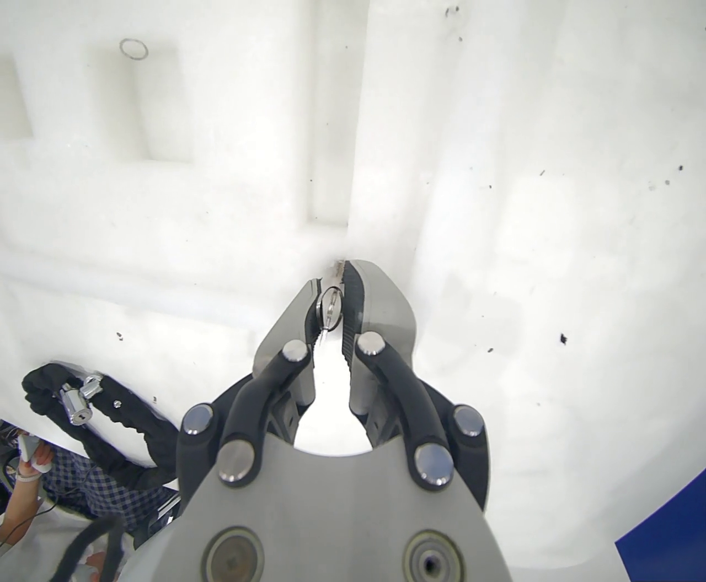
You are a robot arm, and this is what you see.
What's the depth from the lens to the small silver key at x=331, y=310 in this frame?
The small silver key at x=331, y=310 is at a depth of 11.9 cm.
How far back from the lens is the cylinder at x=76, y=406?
From the lens, the cylinder at x=76, y=406 is about 23.8 cm away.
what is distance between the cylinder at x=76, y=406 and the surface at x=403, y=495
The segment joining the cylinder at x=76, y=406 and the surface at x=403, y=495 has a length of 33.6 cm.
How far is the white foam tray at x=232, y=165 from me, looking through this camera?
Seen from the camera, the white foam tray at x=232, y=165 lies at a depth of 13.7 cm.
